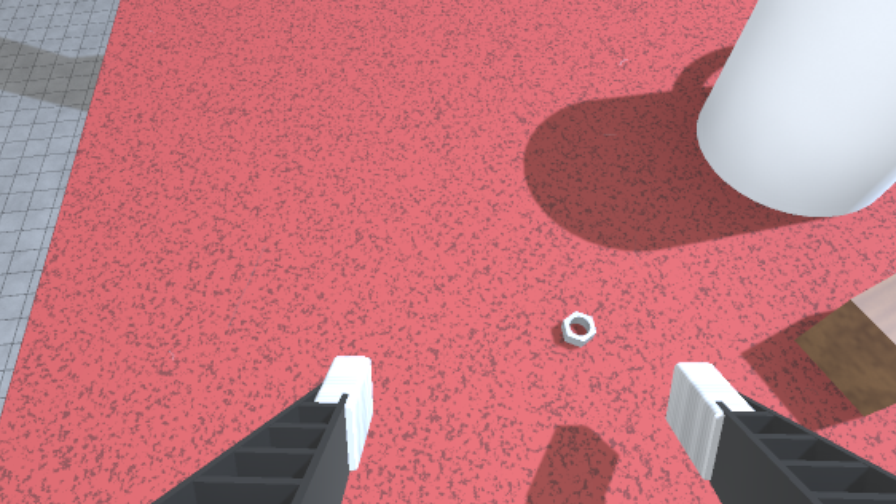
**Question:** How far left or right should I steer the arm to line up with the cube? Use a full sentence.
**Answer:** Taken left-right from the claw, the cube is located 4.0 in right.

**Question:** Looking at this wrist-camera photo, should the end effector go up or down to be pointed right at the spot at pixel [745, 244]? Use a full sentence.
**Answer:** To point right at the spot at pixel [745, 244], the image-frame shift for the gripper is up.

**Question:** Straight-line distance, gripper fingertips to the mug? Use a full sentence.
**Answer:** Measured at the fingertips, my distance to the mug is 5.2 in.

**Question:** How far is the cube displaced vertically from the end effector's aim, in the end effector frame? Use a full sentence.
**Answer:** The gripper's vertical error to the cube, expressed in its own frame, is 0.4 in up.

